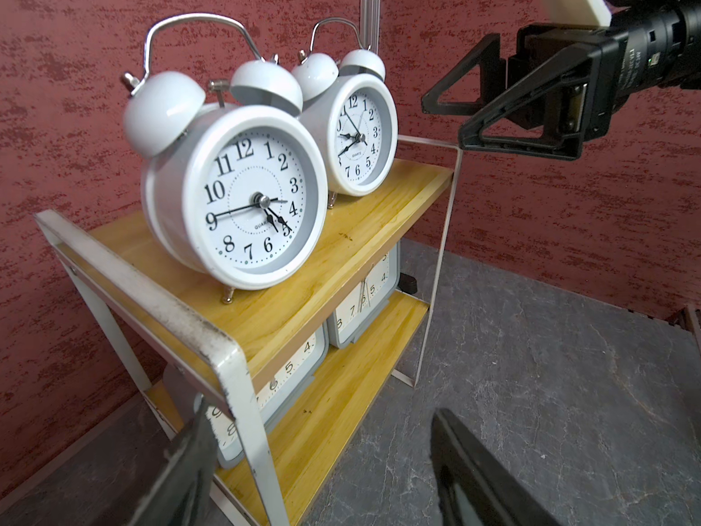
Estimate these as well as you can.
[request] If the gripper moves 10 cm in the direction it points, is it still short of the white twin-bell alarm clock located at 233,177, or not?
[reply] nope
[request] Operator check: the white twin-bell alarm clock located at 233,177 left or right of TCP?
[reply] My answer: left.
